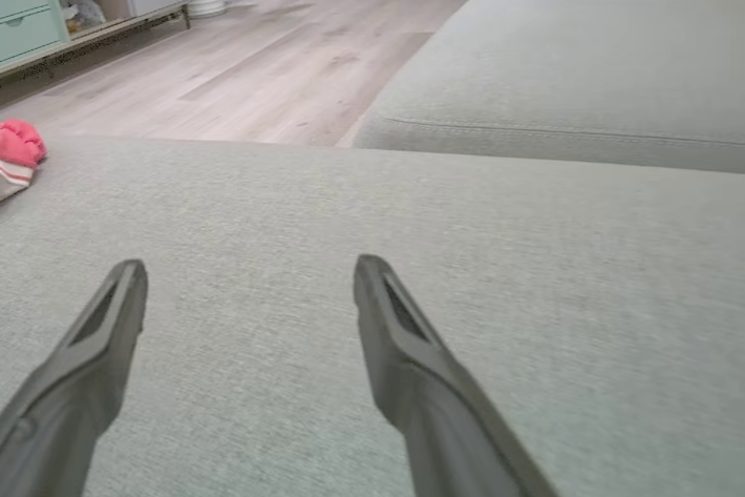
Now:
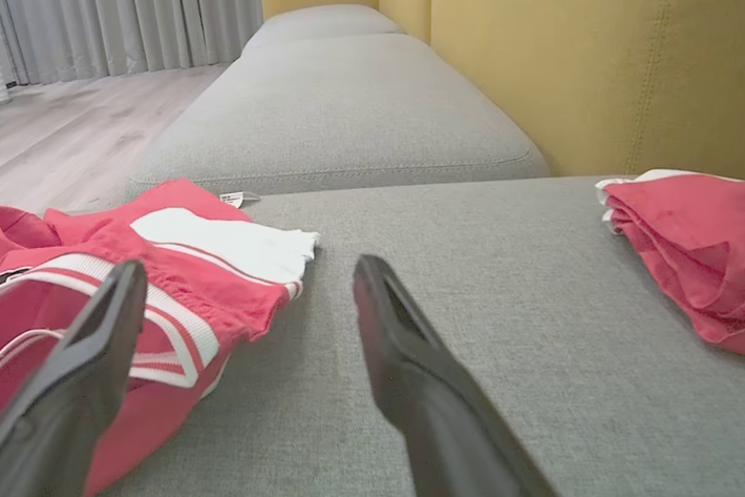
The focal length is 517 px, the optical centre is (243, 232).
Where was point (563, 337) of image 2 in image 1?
out of view
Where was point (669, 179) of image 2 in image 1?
out of view
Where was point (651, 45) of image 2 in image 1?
out of view
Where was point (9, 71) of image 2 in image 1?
out of view
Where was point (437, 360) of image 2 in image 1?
on the gripper
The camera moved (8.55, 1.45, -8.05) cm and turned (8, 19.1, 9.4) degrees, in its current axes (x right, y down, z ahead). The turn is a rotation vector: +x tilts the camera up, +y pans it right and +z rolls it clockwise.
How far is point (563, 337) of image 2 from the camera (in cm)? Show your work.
Same point in image 1: out of view, so can't triangulate
Depth ~ 25.4 cm
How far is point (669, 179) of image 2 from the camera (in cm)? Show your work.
Same point in image 1: out of view, so can't triangulate
Depth ~ 32.1 cm
